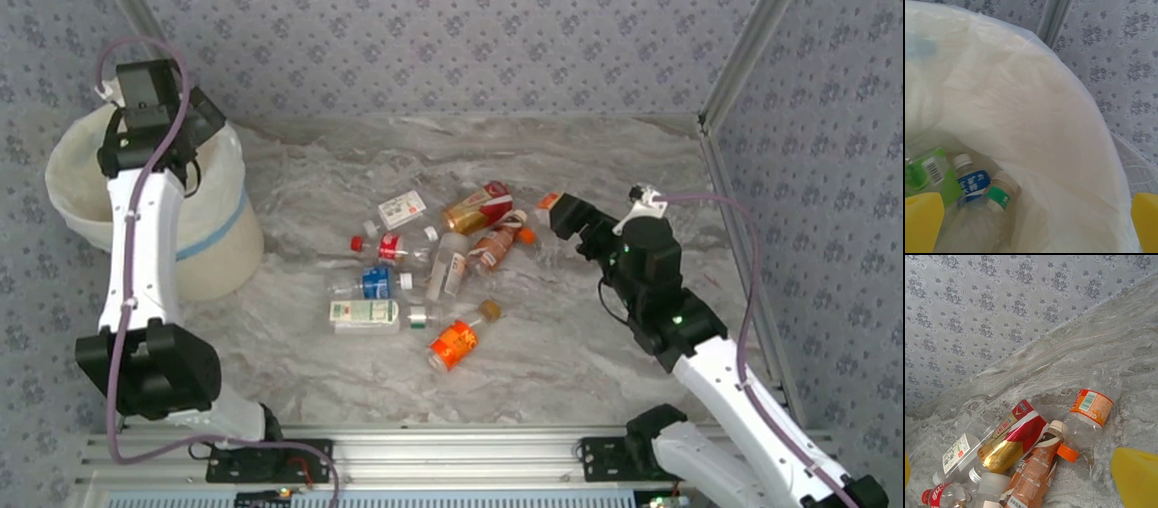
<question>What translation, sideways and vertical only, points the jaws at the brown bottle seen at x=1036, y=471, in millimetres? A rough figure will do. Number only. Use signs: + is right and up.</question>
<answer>[43, -182]</answer>
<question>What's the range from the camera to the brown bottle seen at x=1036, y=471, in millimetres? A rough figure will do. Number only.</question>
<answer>309</answer>
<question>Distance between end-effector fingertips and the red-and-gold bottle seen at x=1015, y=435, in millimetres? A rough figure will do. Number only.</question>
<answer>274</answer>
